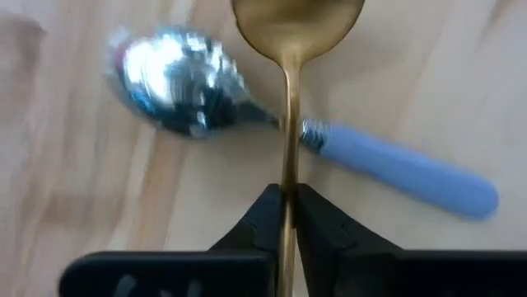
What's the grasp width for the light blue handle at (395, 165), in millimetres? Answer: 16mm
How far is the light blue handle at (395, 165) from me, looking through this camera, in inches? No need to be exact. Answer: 4in
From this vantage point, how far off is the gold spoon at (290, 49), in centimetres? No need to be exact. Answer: 9cm
